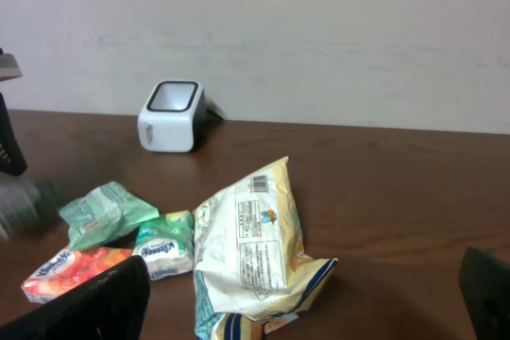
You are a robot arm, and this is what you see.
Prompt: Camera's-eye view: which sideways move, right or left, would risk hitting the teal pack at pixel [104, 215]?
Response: left

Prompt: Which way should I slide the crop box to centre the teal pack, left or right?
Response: left

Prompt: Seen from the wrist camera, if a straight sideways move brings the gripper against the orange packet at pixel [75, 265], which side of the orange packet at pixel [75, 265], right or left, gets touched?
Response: right

